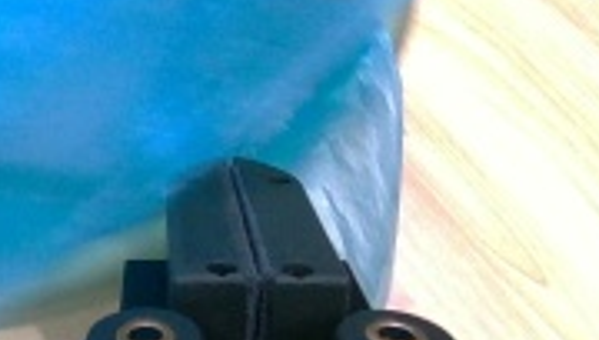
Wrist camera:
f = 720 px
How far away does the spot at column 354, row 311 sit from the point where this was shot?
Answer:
Roughly 8.0 cm.
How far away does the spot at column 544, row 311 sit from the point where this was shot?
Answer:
Roughly 35.3 cm.
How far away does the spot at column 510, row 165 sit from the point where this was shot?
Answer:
Roughly 39.3 cm.
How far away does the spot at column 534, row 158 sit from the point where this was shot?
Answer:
Roughly 39.8 cm.
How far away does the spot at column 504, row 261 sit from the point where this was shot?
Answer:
Roughly 36.3 cm.
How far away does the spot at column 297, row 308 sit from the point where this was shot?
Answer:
Roughly 7.8 cm.
